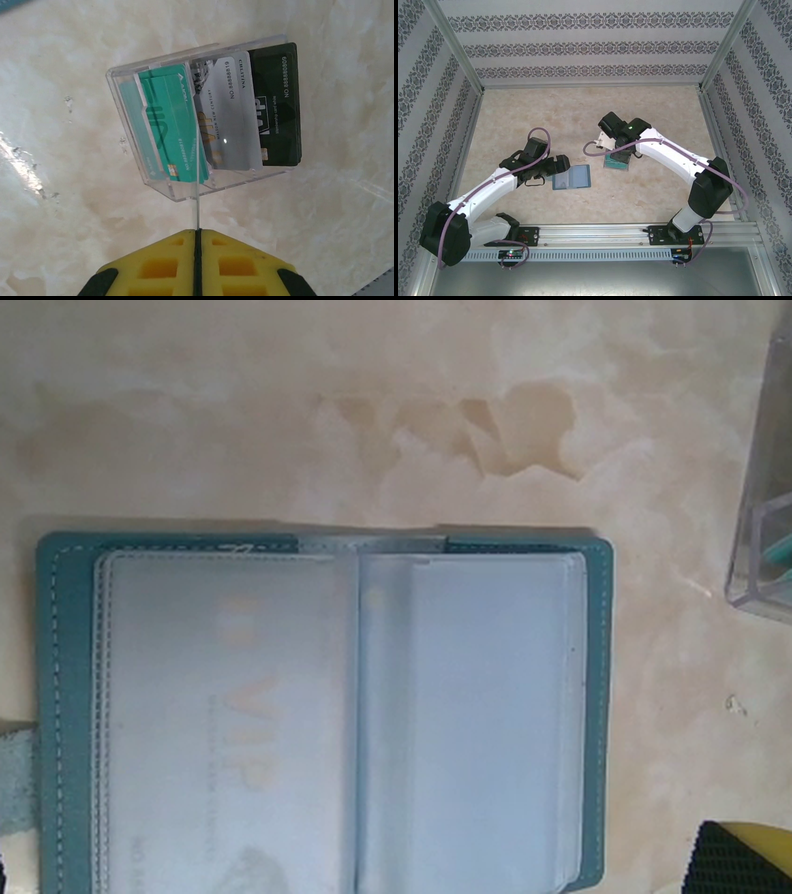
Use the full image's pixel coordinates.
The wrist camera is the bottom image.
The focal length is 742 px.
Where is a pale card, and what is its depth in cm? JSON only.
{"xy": [221, 768], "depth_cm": 16.4}
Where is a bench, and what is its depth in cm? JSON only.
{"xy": [316, 316], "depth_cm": 17.8}
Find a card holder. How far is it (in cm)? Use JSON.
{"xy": [323, 768], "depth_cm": 17.6}
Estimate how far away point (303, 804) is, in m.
0.174
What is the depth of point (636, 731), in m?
0.233
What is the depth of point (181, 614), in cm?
15.9
